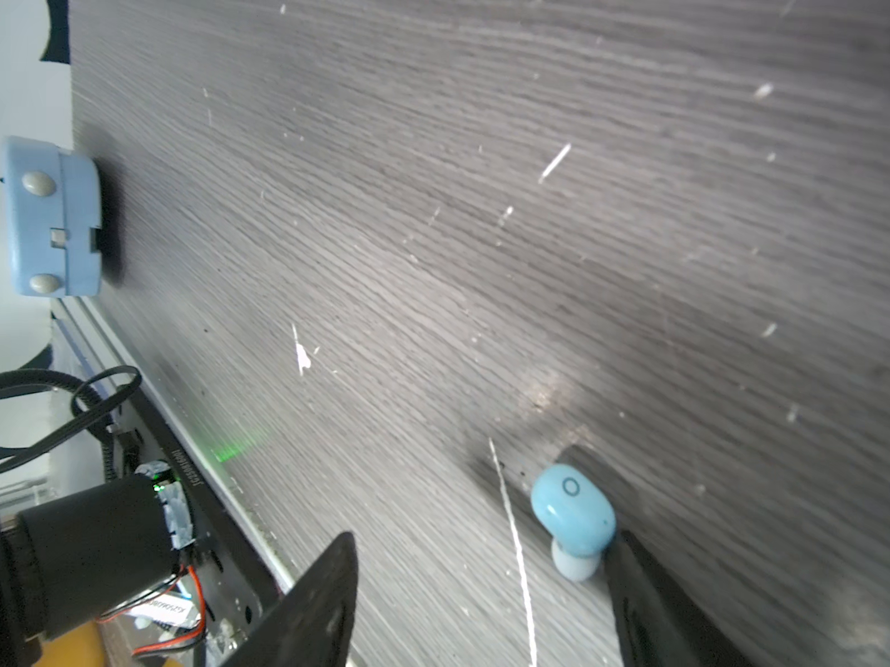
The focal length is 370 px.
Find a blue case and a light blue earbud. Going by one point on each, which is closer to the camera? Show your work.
Blue case: at (54, 223), depth ≈ 22.9 cm
Light blue earbud: at (570, 506), depth ≈ 9.0 cm
Compare the depths: 9.0 < 22.9
Answer: light blue earbud
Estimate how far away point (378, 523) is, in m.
0.147
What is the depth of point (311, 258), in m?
0.151
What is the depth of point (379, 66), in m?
0.121
